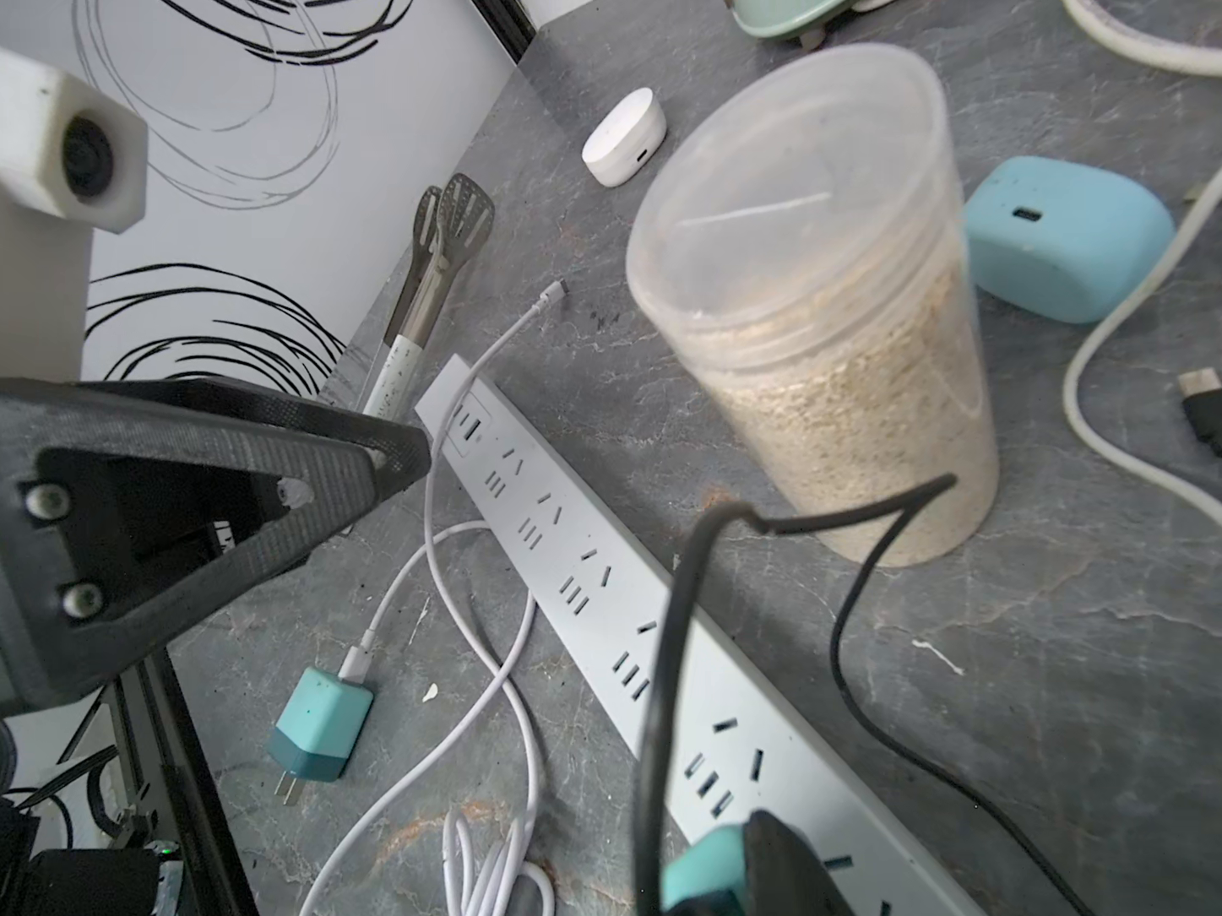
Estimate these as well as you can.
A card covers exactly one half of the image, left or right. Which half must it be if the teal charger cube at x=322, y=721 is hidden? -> Left
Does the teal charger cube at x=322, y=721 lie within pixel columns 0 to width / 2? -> Yes
